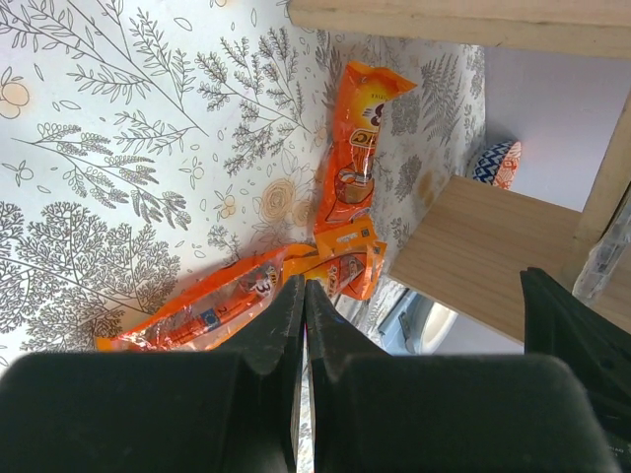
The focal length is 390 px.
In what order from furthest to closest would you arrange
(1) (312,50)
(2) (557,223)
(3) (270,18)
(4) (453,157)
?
(4) (453,157) → (2) (557,223) → (1) (312,50) → (3) (270,18)

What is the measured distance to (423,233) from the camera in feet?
1.899

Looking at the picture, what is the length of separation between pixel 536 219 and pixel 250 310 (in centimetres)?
44.7

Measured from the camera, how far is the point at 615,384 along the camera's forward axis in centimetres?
24.9

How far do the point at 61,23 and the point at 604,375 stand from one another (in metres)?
0.372

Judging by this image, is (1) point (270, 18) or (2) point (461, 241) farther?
(2) point (461, 241)

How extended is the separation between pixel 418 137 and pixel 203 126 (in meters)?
0.308

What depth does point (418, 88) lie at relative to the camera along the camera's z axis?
42.8cm

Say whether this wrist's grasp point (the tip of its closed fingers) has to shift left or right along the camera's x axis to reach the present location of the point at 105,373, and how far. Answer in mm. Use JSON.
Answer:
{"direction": "left", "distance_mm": 16}

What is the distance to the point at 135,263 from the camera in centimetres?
24.9

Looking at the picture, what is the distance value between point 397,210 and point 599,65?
297 mm

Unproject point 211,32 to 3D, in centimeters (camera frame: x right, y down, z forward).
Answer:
(-5.7, -12.3, 22.7)

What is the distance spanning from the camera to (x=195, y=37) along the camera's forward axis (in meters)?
0.221

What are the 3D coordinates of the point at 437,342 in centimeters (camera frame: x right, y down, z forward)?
(26.8, 21.2, 79.8)

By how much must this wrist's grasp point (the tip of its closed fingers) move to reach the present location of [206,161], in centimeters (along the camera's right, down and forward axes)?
(-6.7, -7.1, 11.0)

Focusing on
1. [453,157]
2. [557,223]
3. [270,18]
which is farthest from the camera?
[453,157]

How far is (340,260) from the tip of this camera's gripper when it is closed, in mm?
240

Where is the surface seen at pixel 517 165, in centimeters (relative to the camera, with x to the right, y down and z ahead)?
(36.8, -13.2, 67.4)

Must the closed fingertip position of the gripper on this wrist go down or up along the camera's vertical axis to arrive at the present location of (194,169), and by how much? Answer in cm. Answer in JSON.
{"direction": "up", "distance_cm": 6.4}

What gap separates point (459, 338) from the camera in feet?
3.097

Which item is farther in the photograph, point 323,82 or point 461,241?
point 461,241

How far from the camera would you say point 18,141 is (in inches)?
7.01

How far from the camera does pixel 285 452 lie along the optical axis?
0.071m

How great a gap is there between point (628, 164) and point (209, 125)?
235 millimetres

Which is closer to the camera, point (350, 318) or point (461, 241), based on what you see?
point (350, 318)

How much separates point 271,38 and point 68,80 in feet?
0.433

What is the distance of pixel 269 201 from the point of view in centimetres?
32.0
